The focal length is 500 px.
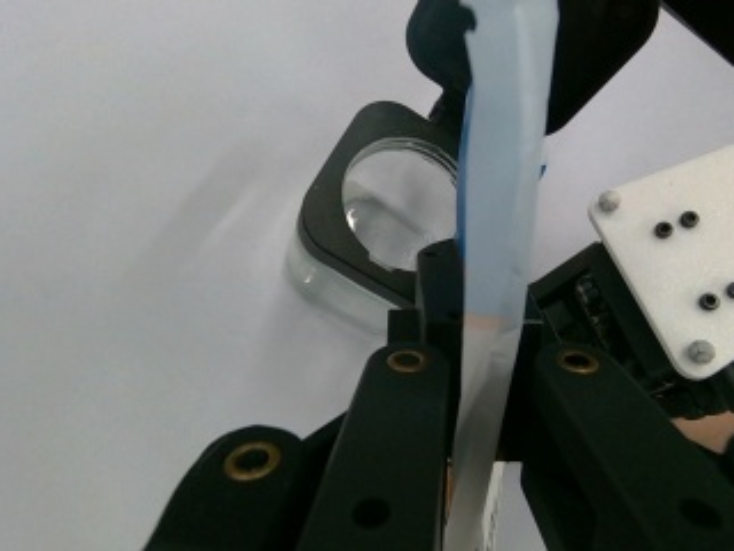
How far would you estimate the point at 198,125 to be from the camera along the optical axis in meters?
0.270

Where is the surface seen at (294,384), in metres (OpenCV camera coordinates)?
(-0.035, 0.053, 0.248)

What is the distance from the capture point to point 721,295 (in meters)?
0.115

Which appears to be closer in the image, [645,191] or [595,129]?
[645,191]

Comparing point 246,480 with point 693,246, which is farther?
point 693,246

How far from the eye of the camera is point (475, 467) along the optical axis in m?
0.077

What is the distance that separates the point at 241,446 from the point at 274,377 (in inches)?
7.37

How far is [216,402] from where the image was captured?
0.238 meters

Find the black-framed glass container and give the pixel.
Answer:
(384, 216)

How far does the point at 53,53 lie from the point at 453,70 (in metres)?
0.203

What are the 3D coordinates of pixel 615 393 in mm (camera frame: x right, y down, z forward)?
(35, 16, 66)

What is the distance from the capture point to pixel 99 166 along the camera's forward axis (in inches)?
9.95

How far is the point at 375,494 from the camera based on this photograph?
0.053 meters

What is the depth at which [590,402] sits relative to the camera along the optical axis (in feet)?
0.213

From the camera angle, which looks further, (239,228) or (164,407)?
(239,228)

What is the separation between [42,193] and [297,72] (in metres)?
0.144

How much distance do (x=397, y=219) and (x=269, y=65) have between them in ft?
0.374

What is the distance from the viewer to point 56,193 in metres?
0.245
